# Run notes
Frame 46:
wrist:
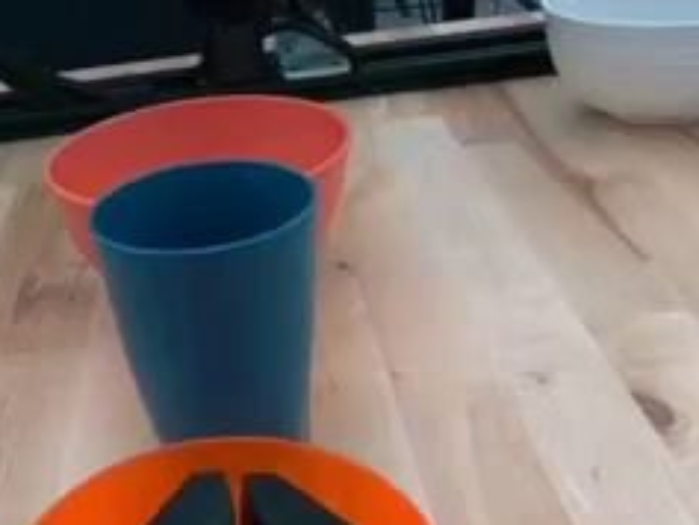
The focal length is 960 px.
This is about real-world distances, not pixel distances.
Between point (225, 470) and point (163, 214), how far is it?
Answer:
10.4 cm
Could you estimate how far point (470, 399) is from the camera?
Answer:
39.5 cm
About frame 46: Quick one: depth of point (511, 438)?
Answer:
37.3 cm
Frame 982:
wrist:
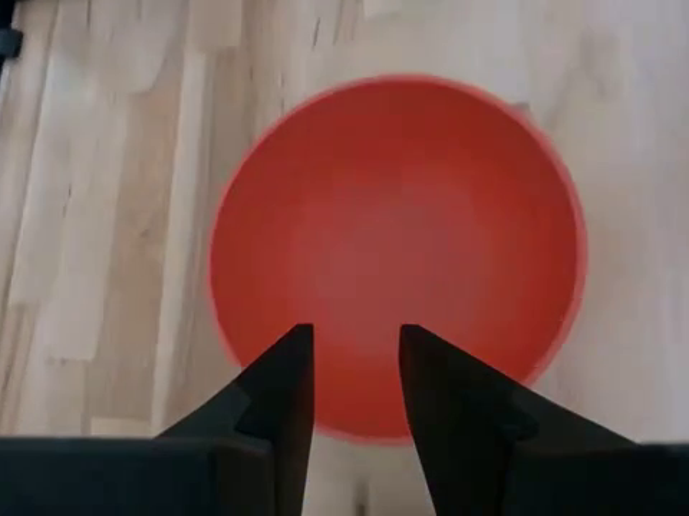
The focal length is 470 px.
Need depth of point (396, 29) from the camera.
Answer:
29.1 cm
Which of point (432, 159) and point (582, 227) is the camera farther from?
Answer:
point (432, 159)
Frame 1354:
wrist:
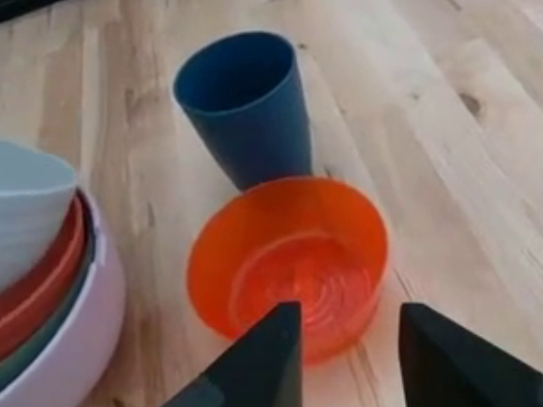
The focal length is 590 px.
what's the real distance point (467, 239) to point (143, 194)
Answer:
25.0 cm
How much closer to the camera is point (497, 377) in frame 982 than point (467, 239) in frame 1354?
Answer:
28.1 cm
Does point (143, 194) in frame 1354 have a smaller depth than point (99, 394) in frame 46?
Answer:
no
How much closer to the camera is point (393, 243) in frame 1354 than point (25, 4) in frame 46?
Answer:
107.7 cm
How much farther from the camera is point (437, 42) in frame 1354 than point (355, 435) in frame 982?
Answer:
32.6 cm
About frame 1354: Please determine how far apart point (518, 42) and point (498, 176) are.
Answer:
14.6 cm
